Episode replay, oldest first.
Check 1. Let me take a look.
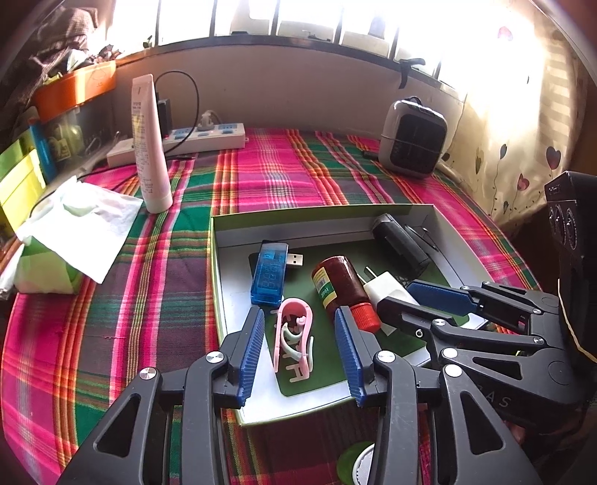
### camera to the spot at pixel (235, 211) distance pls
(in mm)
about 230 mm

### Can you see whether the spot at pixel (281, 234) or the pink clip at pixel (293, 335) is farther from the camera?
the spot at pixel (281, 234)

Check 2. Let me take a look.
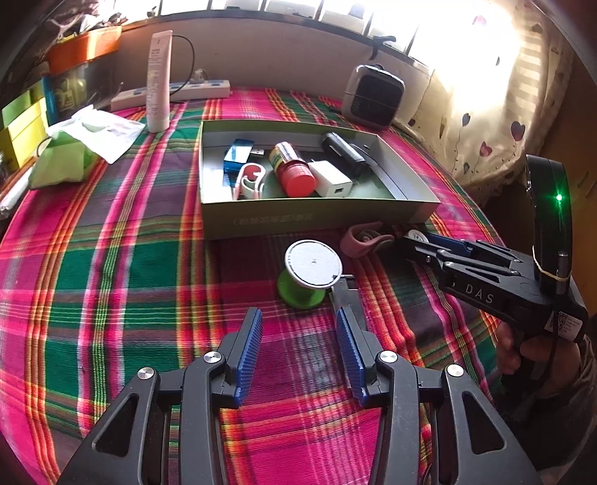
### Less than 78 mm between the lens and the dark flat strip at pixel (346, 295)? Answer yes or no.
no

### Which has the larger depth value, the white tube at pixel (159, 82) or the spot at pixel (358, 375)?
the white tube at pixel (159, 82)

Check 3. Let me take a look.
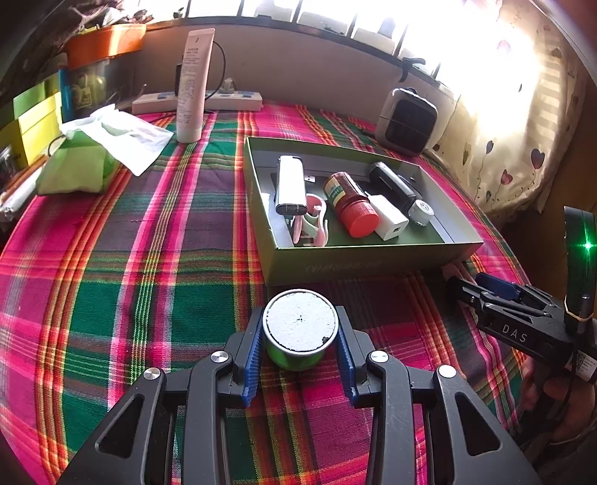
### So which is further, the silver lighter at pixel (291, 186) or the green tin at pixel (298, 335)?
the silver lighter

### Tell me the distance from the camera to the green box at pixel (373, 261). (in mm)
about 149 mm

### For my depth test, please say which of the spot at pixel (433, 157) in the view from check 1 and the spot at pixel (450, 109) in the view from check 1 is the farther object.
the spot at pixel (450, 109) in the view from check 1

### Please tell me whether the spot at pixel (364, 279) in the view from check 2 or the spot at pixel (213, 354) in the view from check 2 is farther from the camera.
the spot at pixel (364, 279) in the view from check 2

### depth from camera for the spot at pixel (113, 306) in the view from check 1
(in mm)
about 138 mm

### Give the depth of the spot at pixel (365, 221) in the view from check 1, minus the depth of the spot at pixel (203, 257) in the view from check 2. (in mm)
68 mm

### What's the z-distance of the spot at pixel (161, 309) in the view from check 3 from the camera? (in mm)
about 114 mm

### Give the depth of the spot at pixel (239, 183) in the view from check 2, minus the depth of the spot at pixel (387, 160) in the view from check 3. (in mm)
-86 mm

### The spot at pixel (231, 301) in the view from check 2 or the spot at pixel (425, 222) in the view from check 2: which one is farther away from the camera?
the spot at pixel (425, 222) in the view from check 2

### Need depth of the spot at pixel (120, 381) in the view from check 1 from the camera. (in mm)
about 102 mm

